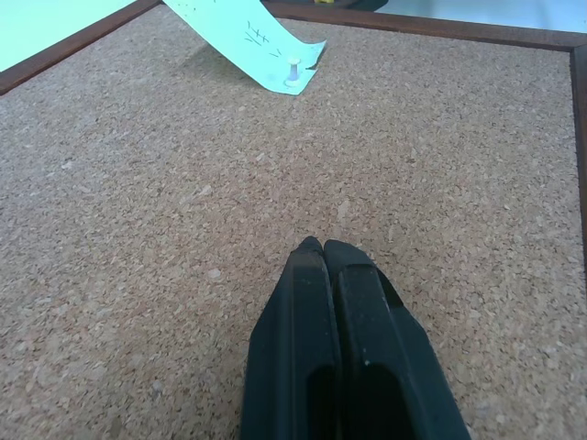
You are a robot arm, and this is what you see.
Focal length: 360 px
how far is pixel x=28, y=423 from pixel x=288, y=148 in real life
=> 112 millimetres
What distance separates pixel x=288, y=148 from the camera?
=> 141 millimetres
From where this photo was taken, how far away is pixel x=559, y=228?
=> 110 millimetres
